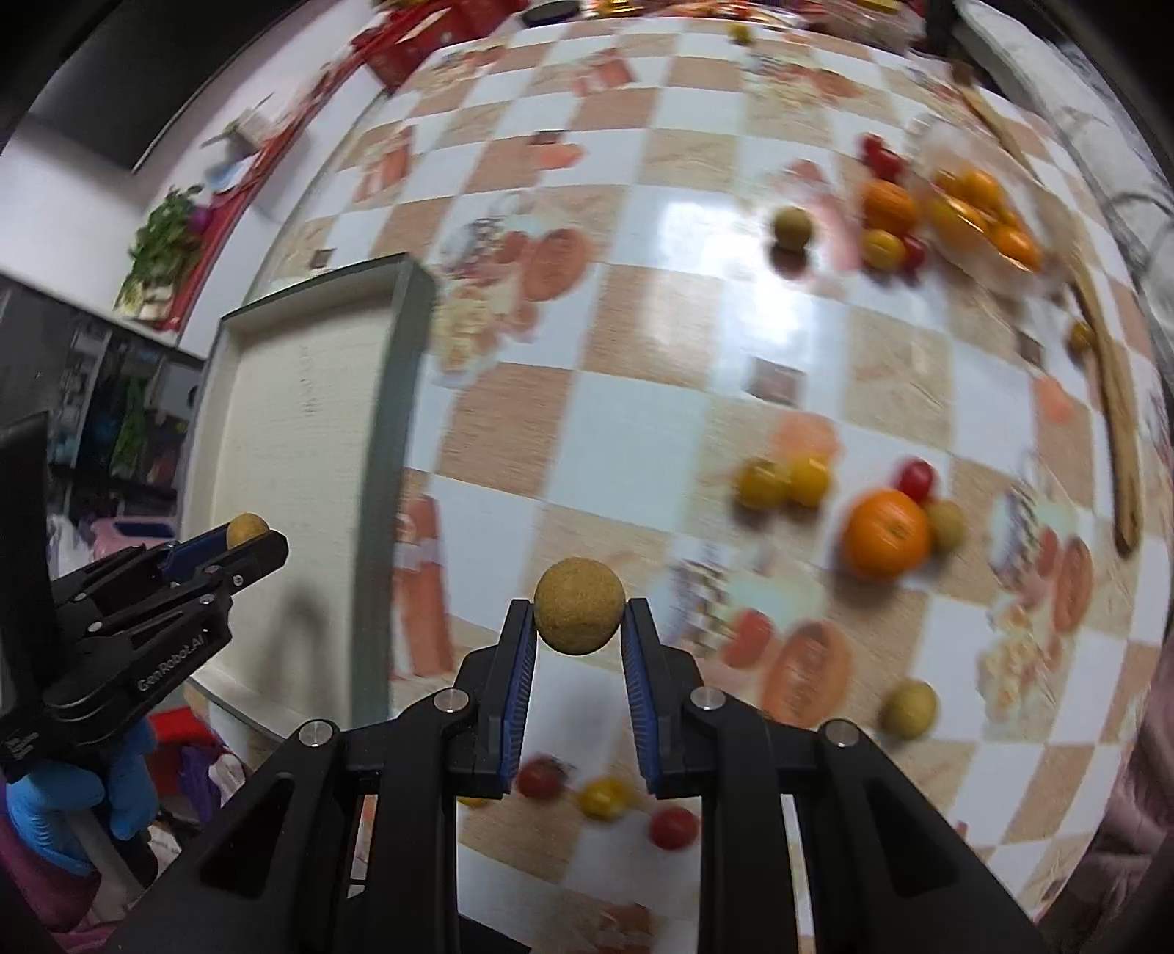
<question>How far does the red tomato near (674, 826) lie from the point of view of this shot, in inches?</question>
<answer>The distance between the lens and the red tomato near (674, 826) is 6 in.</answer>
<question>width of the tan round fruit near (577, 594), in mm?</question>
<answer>The tan round fruit near (577, 594) measures 23 mm across.</answer>
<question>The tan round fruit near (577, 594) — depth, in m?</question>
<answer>From the viewpoint of this photo, the tan round fruit near (577, 594) is 0.11 m away.</answer>
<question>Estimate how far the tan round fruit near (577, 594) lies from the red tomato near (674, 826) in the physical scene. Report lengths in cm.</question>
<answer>Measured in 3D, the distance from the red tomato near (674, 826) to the tan round fruit near (577, 594) is 13 cm.</answer>
